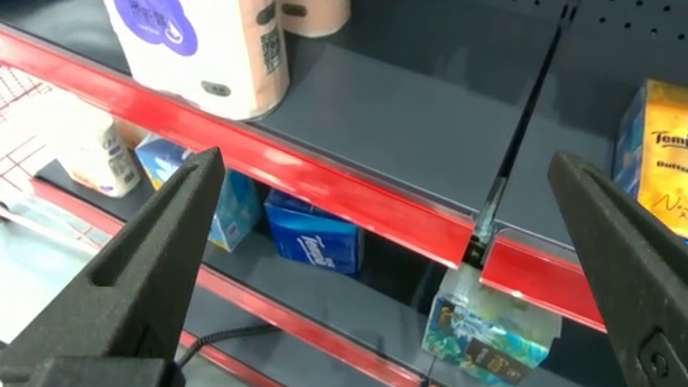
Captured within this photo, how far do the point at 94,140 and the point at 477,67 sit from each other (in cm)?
68.5

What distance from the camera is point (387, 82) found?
409mm

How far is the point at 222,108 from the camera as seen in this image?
368 mm

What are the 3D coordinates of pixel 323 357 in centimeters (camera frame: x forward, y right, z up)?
(105.3, -4.6, -39.7)

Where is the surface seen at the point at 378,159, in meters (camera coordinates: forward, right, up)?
(0.350, 0.029, 0.028)

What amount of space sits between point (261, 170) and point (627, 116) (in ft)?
1.01

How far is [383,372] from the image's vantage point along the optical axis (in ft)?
2.19

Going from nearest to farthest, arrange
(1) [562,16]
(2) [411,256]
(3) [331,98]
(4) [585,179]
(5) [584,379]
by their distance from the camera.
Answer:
(4) [585,179] → (3) [331,98] → (1) [562,16] → (5) [584,379] → (2) [411,256]

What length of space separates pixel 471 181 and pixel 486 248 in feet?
0.17

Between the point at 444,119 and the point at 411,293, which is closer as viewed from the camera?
the point at 444,119

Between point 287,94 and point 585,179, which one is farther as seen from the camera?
point 287,94

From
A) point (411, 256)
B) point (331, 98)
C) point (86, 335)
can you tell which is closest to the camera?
point (86, 335)

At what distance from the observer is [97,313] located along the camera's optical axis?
74 mm

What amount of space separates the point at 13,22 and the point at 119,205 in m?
0.43

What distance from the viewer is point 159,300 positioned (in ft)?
0.29

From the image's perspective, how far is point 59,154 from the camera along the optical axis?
860mm

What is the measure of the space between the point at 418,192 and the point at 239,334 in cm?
90.2

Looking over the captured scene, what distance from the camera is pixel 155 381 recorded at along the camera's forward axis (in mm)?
64

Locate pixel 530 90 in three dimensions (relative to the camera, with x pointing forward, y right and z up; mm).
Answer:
(395, 177, 97)

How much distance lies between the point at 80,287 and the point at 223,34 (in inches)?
10.63

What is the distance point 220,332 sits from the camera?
1100mm

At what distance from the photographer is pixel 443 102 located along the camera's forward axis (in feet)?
1.28

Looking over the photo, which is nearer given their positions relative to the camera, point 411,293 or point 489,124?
point 489,124
